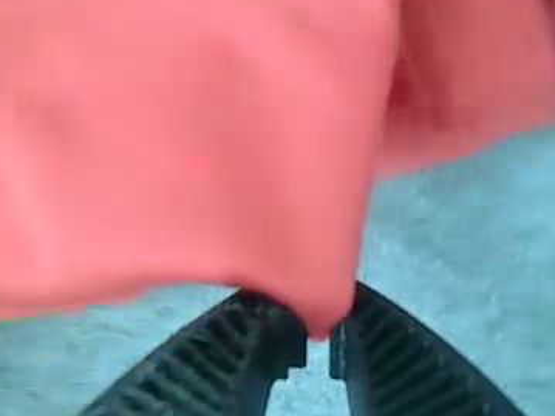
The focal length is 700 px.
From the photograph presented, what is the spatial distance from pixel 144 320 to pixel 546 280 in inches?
4.86

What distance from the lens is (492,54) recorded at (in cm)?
16.5

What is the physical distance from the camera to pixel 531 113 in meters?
0.174

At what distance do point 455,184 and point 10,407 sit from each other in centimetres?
16.8

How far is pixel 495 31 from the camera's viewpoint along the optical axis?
0.535 ft

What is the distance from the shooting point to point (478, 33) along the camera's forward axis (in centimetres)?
16.4

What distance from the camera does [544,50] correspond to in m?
0.166

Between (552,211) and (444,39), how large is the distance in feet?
0.197

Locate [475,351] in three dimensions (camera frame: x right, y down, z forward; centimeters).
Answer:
(6.1, 4.5, 21.4)

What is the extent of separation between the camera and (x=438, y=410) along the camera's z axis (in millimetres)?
97

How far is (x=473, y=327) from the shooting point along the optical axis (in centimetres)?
21.0

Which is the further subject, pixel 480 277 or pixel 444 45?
pixel 480 277

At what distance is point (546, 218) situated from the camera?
191 millimetres

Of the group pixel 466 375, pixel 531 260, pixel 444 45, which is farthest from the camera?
pixel 531 260

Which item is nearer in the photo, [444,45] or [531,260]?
[444,45]

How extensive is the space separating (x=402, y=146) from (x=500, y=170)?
2.9 centimetres

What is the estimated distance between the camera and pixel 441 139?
17.8 cm

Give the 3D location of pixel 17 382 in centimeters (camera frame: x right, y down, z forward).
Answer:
(-8.5, 5.8, 24.5)

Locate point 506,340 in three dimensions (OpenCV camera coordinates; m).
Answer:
(0.070, 0.041, 0.210)

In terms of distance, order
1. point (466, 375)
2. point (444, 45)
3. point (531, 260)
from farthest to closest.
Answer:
point (531, 260), point (444, 45), point (466, 375)

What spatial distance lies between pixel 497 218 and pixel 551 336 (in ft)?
0.144

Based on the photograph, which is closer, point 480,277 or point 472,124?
point 472,124

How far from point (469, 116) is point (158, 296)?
109 millimetres
